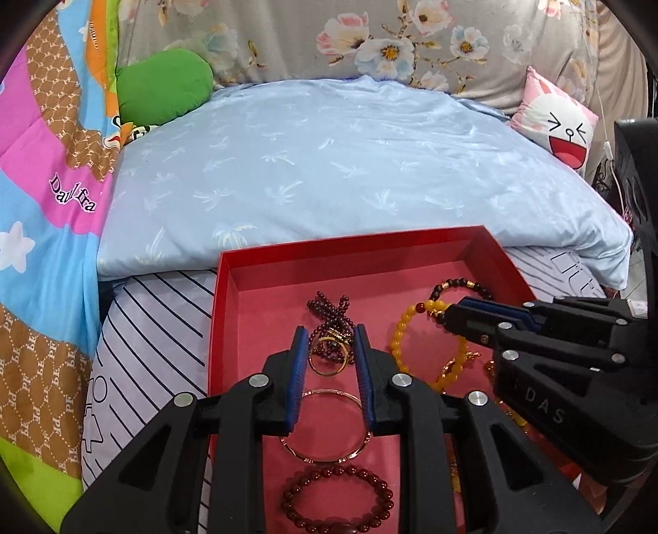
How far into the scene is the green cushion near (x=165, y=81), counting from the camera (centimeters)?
46.4 centimeters.
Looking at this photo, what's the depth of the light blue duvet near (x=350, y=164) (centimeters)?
30.5 centimeters.
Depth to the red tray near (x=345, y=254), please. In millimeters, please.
204 millimeters.
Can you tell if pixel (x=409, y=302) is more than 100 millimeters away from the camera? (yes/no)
Yes.
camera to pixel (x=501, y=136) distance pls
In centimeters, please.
55.0 centimeters.
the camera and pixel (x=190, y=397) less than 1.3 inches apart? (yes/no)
No.
